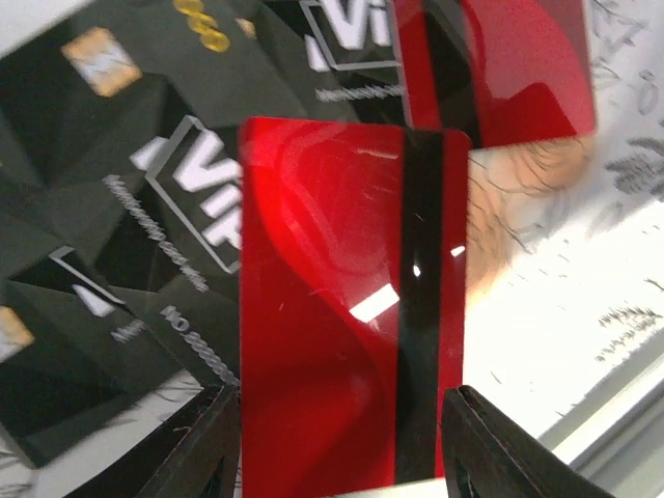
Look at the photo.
<question>I'm trying to aim at the red credit card seen at (349,291) — tell me the sideways and up/down shift. Use m. Just the number. Count right and down as positive.</question>
<answer>(+0.001, -0.020)</answer>
<question>What is the depth gap between the gripper fingertips and the red credit card seen at (349,291), along the approach direction only? Use m. Just the number.</question>
<answer>0.016</answer>
